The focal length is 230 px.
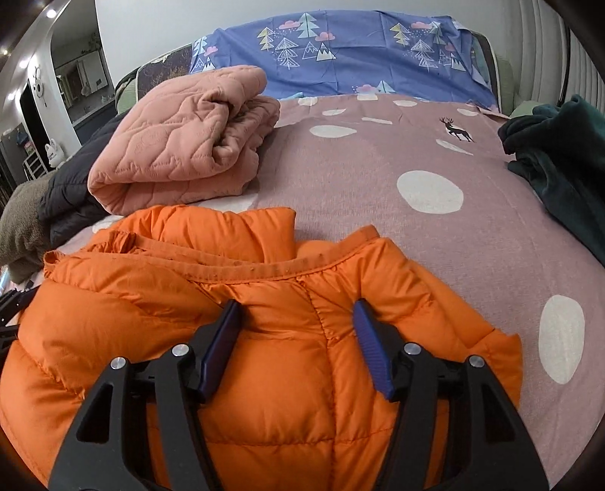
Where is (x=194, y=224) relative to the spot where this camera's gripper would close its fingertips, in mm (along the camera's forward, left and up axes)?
(6, 68, 50)

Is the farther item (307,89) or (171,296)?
(307,89)

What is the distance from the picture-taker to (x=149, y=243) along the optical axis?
0.127 meters

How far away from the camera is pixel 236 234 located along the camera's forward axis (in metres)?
0.132

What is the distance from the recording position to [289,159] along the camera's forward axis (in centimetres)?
25.9

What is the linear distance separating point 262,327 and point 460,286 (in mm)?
124

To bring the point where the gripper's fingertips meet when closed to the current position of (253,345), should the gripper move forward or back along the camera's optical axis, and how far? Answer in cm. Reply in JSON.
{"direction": "back", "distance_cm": 3.6}

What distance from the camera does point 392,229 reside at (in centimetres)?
16.3

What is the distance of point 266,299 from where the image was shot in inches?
4.16

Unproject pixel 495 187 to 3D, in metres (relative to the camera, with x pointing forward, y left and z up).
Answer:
(0.184, -0.213, 0.065)

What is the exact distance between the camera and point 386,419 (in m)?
0.062

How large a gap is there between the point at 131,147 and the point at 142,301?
18.4cm

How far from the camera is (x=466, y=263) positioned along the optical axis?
0.437 feet

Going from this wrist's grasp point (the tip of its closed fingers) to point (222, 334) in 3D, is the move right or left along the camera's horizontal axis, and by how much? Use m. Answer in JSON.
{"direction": "left", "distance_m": 0.033}

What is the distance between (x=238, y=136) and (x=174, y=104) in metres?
0.097

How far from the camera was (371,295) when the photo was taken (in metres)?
0.104

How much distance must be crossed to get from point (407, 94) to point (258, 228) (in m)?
0.949

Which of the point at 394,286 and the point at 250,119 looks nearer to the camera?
the point at 394,286

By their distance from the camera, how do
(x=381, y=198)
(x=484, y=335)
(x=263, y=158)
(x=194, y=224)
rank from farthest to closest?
(x=263, y=158)
(x=381, y=198)
(x=194, y=224)
(x=484, y=335)

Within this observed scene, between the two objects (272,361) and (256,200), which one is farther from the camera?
(256,200)

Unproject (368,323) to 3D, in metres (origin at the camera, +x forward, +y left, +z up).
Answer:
(0.090, -0.028, -0.032)

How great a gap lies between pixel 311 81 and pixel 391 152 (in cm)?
79.5

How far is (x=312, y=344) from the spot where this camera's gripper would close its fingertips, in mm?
35

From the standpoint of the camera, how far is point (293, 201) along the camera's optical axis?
0.203 m

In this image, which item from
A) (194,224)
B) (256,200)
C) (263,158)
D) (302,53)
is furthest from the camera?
(302,53)

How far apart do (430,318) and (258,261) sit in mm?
93

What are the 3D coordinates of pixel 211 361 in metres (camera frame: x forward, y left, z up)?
(0.071, 0.032, -0.040)
